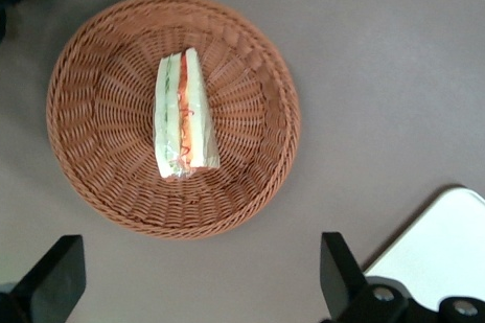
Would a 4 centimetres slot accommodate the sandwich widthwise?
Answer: No.
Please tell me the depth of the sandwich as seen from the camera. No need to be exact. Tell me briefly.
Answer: Roughly 43 centimetres.
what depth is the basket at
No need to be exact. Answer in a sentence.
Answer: The camera is 51 centimetres from the basket.
